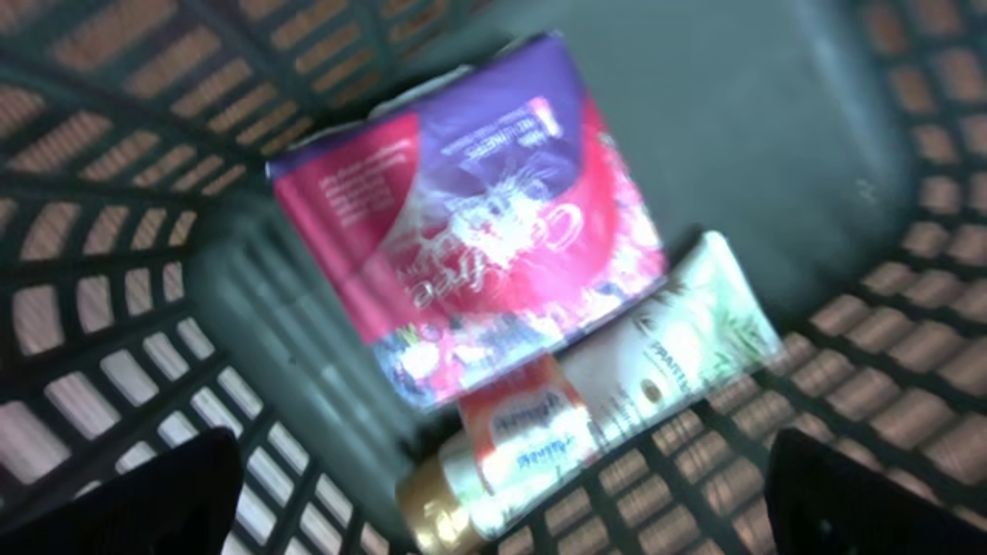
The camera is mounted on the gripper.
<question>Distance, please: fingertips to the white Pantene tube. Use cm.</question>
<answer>18.1 cm.</answer>
